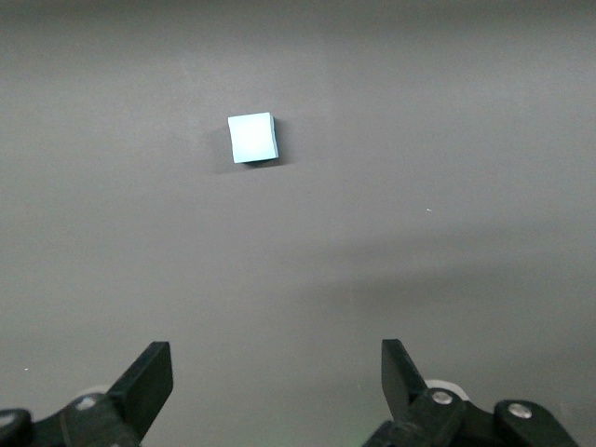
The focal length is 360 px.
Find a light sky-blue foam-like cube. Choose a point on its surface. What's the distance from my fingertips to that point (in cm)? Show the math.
Where the fingertips would meet: at (278, 364), depth ≈ 16.4 cm
Light sky-blue foam-like cube: at (251, 130), depth ≈ 50.6 cm
Ahead = object depth − fingertip depth = 50.6 − 16.4 = 34.2 cm
Right of the fingertips ≈ -5.8 cm
Down from the fingertips ≈ -19.8 cm
Straight-line distance = √(ahead² + right² + down²) = √(34.2² + (-5.8)² + (-19.8)²) = 39.9 cm
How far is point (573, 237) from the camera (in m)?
0.582
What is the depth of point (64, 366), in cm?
60.9
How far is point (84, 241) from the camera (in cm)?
57.2
